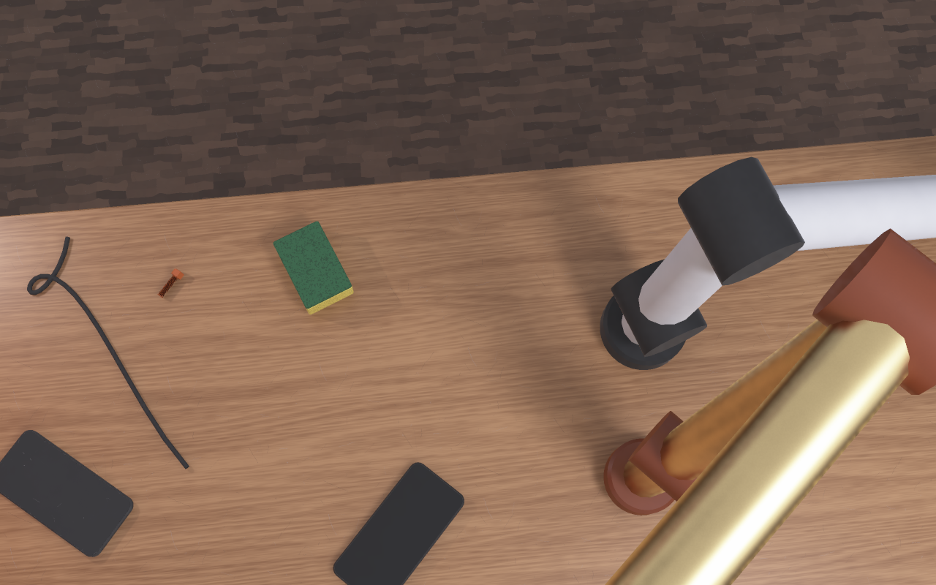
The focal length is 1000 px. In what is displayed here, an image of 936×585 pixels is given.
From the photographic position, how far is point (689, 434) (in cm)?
85.5

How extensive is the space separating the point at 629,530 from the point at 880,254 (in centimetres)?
66.9

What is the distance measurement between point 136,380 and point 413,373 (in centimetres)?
32.5

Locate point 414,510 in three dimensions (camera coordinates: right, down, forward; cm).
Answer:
(-6.0, 24.6, 113.2)

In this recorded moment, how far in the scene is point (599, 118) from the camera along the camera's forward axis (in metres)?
2.21

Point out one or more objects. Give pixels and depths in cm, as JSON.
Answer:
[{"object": "phone", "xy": [400, 530], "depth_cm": 112.6}, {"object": "bolt", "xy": [171, 281], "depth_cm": 119.8}]

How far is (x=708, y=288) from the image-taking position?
0.94m

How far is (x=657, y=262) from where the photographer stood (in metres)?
1.08

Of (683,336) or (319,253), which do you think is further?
(319,253)

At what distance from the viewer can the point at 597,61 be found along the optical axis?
2249 millimetres

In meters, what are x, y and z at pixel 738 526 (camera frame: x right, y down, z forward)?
(0.140, 0.121, 0.517)

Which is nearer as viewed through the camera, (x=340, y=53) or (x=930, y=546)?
(x=930, y=546)

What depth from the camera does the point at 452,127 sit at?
219.6 centimetres

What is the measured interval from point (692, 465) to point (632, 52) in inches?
60.95

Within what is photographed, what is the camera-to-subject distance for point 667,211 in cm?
124.6

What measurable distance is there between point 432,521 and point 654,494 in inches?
9.81

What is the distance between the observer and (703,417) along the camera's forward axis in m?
0.82

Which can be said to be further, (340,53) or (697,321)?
(340,53)
